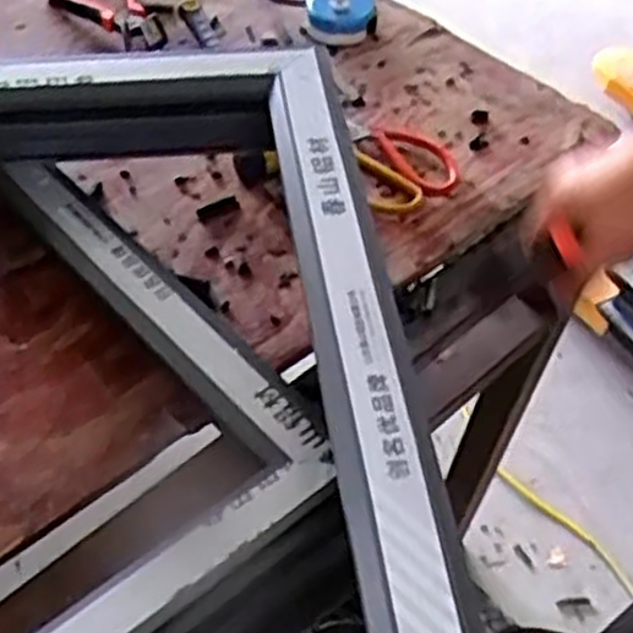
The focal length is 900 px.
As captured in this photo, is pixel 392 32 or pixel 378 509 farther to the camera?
pixel 392 32

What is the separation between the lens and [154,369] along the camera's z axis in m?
0.64

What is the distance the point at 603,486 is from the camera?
1.51 m

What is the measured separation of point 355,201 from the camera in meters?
0.55

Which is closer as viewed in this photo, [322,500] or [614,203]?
[322,500]

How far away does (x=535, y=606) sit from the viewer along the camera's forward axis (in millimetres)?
1362

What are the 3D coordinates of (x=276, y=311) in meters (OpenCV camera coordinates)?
(-0.032, -0.003, 0.690)

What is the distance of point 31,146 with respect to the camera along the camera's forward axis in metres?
0.65

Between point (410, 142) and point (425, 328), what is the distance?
0.21 meters

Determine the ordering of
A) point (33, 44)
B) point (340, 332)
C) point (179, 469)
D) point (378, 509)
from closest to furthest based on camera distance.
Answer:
1. point (378, 509)
2. point (340, 332)
3. point (179, 469)
4. point (33, 44)

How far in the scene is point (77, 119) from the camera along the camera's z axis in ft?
2.06

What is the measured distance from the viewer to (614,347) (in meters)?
1.59

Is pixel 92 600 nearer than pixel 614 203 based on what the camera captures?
Yes

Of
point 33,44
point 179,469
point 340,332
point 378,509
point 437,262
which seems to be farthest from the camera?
point 33,44

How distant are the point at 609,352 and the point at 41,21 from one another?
42.62 inches

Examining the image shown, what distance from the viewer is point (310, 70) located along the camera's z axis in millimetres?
622

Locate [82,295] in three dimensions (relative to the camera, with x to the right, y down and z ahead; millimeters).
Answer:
(-181, -16, 683)

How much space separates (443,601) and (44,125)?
17.00 inches

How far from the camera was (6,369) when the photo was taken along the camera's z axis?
0.63 m

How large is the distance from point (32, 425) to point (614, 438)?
117.7cm

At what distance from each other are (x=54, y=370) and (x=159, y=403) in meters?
0.08

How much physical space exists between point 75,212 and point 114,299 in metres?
0.09

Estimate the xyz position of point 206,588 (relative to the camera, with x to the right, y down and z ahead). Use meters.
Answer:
(-0.057, 0.141, 0.459)
